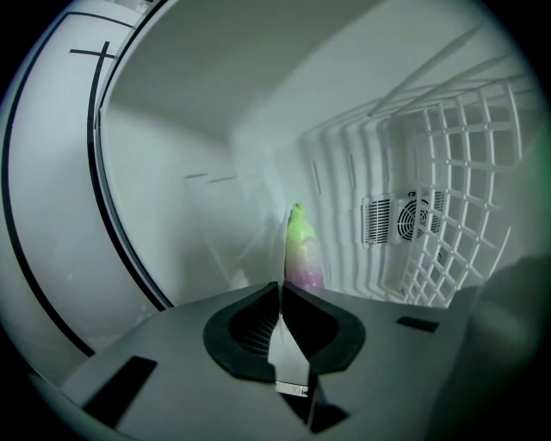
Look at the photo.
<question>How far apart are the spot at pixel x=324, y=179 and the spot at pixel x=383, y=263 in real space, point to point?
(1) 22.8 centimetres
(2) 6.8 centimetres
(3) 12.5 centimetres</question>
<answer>1</answer>
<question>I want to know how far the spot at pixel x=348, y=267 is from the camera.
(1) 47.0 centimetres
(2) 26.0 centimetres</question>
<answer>2</answer>
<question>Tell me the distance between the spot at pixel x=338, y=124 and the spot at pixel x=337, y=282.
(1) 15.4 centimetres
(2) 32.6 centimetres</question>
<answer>2</answer>
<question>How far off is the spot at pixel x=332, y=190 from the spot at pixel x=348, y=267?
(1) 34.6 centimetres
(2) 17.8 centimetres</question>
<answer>2</answer>
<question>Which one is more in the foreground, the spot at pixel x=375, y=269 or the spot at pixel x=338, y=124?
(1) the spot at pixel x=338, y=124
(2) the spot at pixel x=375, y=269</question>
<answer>1</answer>
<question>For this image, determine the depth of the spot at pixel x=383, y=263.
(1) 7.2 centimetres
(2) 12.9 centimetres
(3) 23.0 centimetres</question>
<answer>3</answer>
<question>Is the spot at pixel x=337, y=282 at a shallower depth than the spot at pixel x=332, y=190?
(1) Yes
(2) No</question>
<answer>2</answer>
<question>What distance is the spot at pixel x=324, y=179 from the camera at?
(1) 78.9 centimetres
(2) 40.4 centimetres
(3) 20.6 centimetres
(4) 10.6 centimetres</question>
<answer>3</answer>
